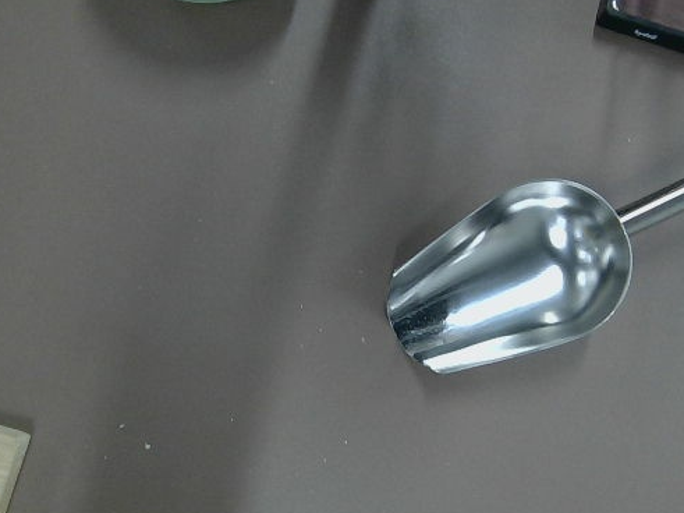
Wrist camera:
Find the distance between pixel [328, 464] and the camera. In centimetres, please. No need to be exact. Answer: About 39 cm from the camera.
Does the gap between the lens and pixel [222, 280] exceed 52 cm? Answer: no
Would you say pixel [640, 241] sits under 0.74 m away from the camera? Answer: yes
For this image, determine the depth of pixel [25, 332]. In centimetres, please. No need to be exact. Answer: I'd say 40 cm.
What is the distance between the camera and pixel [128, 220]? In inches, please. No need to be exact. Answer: The depth is 16 in.
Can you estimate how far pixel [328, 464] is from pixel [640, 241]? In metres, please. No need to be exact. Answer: The distance is about 0.25 m.
